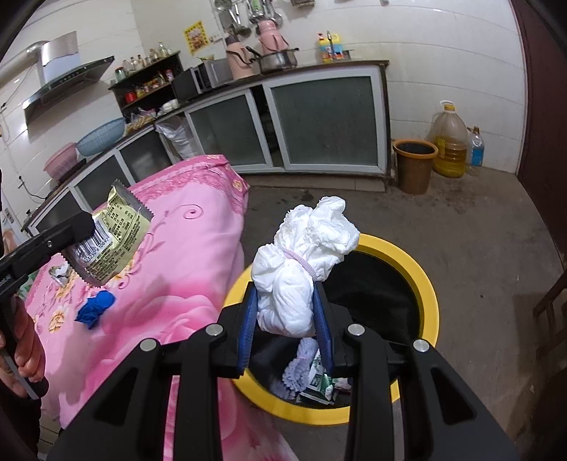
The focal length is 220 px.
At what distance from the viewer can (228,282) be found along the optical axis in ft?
1.070

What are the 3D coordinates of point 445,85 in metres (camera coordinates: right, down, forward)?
(1.099, -0.988, 0.947)

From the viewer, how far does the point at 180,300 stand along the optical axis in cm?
24.4

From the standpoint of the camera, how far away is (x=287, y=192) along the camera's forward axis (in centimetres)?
143.0

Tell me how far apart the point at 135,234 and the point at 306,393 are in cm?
37.3

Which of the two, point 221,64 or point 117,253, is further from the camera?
point 221,64

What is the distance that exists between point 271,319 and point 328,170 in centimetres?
121.4

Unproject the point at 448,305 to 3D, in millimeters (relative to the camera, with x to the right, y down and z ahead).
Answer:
(602, 274, 608)

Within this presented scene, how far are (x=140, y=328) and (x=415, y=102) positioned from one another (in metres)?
1.774

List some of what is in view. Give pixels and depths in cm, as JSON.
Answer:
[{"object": "yellow-rimmed bin", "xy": [426, 285], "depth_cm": 22.4}]

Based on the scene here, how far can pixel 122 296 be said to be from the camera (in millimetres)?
269

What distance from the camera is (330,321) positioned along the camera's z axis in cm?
8.6

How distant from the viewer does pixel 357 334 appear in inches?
2.89

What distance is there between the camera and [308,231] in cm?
12.9

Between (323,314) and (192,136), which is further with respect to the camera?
(192,136)

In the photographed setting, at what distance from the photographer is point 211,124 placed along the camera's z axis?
1.384 meters

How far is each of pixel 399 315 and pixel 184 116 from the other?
74.01 inches

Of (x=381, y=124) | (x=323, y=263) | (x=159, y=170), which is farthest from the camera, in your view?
(x=159, y=170)
